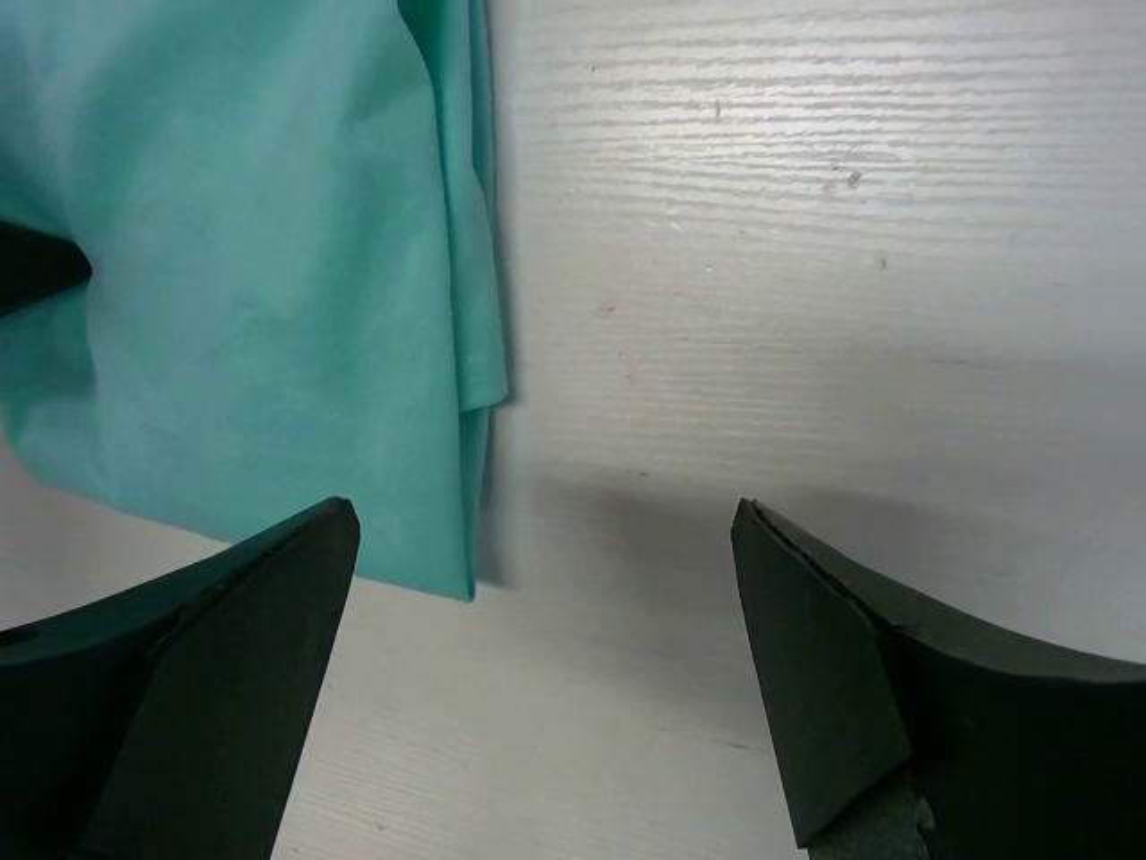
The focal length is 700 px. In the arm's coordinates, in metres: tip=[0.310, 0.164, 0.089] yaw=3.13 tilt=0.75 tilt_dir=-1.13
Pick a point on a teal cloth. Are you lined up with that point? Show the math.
Teal cloth: at (264, 169)
Going straight down, the gripper lands at: (647, 444)
Gap right in the image ~ -0.125 m
Gap up in the image ~ 0.085 m
Image right, in the arm's axes = (cos(yaw), sin(yaw)) = (cos(3.13), sin(3.13)) = (-1.000, 0.012)
Image up, in the arm's axes = (-sin(yaw), cos(yaw)) = (-0.012, -1.000)
Move = gap right * image right + gap up * image up = -0.125 * (-1.000, 0.012) + 0.085 * (-0.012, -1.000) = (0.124, -0.087) m
Target = tip + move = (0.310, 0.164) + (0.124, -0.087) = (0.434, 0.077) m
Distance to move = sqrt(0.124**2 + (-0.087)**2) = 0.151 m
Lined up (within 0.02 m)? 0.151 >= 0.02, so no
